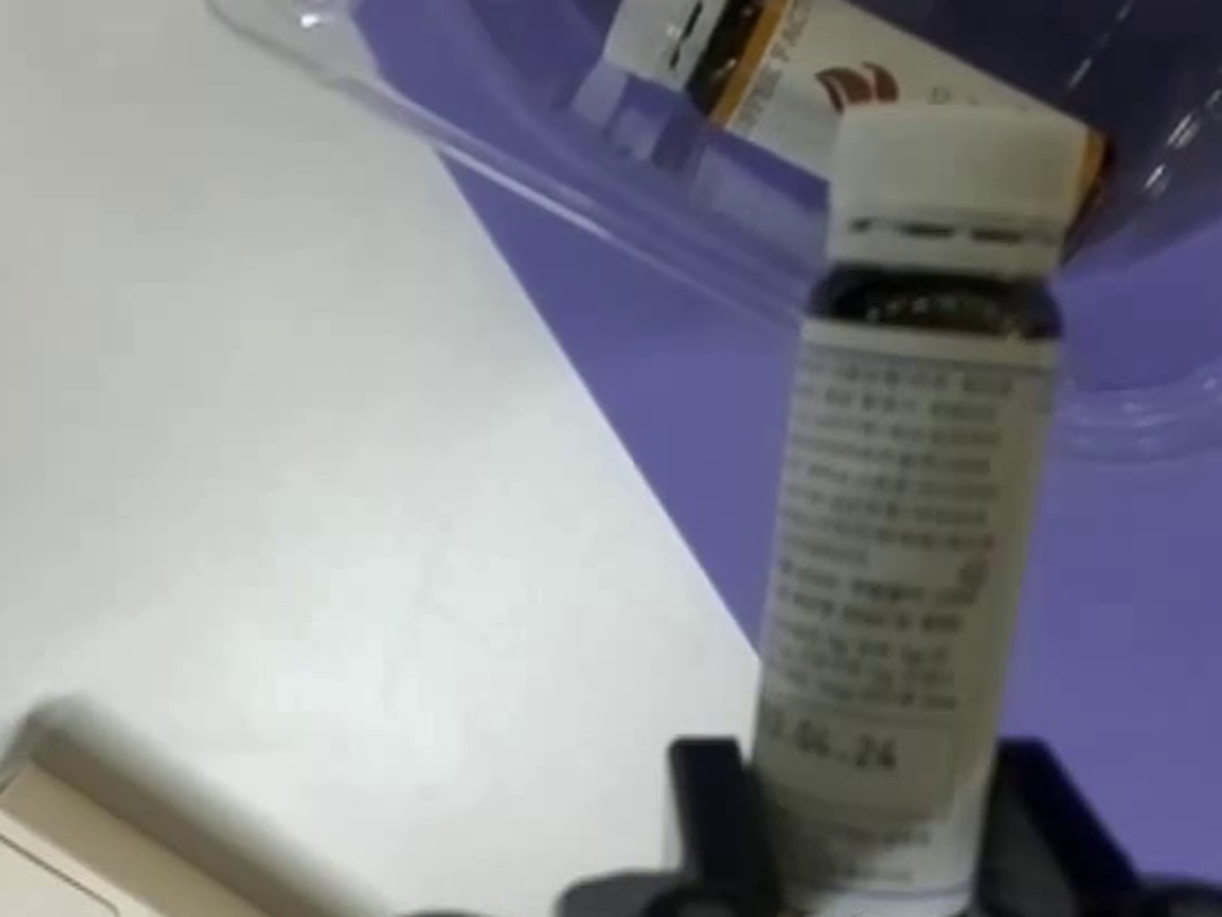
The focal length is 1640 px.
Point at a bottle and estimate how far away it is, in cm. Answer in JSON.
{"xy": [906, 503], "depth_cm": 14.7}
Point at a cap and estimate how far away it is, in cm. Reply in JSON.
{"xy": [953, 184], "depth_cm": 14.3}
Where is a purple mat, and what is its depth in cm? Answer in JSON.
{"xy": [1189, 679], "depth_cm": 30.1}
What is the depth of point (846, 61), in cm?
23.9
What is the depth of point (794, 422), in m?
0.16
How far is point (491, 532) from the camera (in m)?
0.30
